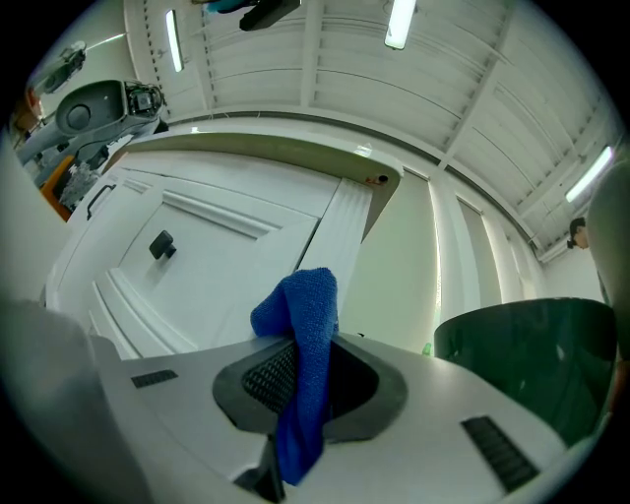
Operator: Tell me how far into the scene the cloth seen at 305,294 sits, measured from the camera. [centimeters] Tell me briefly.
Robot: 8.7 cm, roughly.
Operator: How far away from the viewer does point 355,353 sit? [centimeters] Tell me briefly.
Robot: The camera is 6.9 cm from point 355,353.
